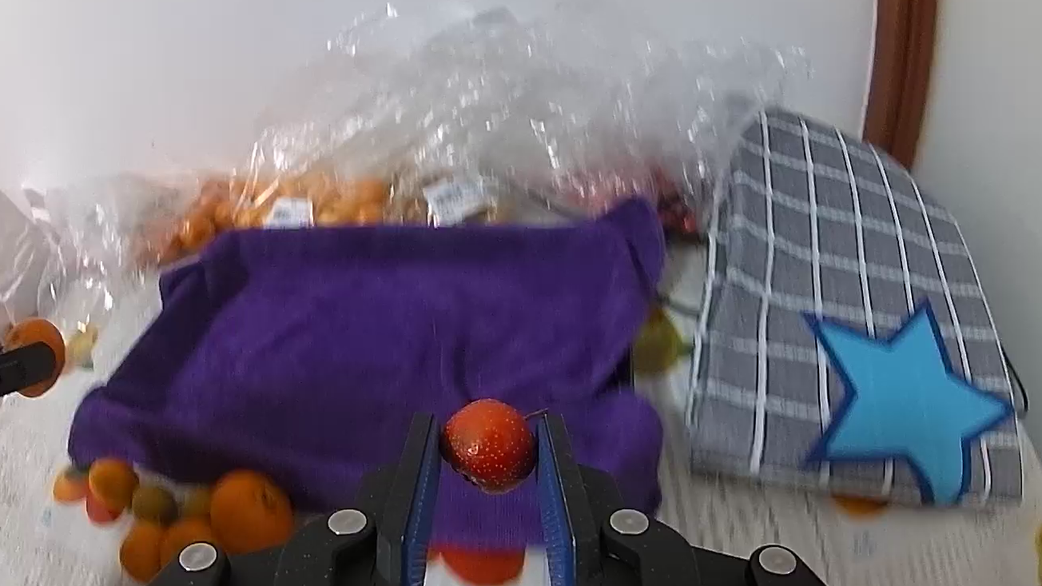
Which vertical rule-of-thirds line is the orange at <253, 519> nearer to: left or right?
left
Would a camera move just long enough to touch the blue star at <906, 403> be too short to touch the small red fruit at <488, 443>?
no
If the gripper traveled in a straight line from the camera to each object, which trip would be longer, the small red fruit at <488, 443> or the orange at <253, 519>?
the orange
If someone looked at this image through the back of the sheet, on which side of the orange at <253, 519> would they see the blue star at <906, 403>, left or right?
left
If this photo were rotated 90 degrees counterclockwise, would the purple towel at <293, 352> end up nearer the bottom or top?
bottom
To push the blue star at <906, 403> toward the small red fruit at <488, 443>, should I put my hand on the left or right side of the blue star at <906, 403>, as seen from the camera?
right
